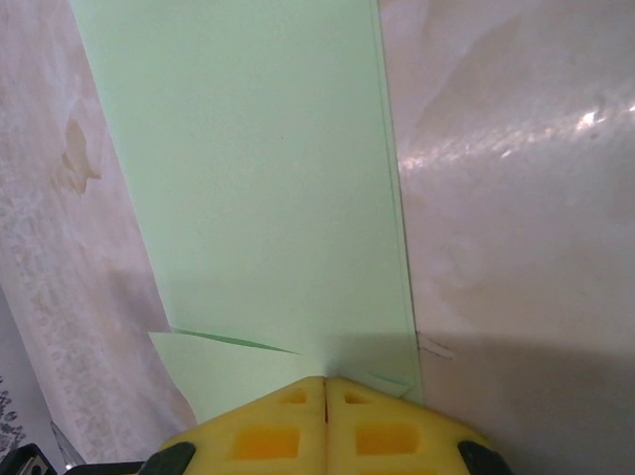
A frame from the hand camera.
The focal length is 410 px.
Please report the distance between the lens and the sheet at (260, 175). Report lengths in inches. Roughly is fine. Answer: around 3 inches
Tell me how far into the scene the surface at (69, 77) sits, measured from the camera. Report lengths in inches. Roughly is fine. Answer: around 6 inches
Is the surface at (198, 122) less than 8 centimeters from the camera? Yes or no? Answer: no
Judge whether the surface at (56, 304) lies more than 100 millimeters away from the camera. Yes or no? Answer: yes
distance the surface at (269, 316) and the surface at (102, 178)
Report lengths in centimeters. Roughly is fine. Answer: around 10 centimeters
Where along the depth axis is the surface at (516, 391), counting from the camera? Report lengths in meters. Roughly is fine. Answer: around 0.06 meters
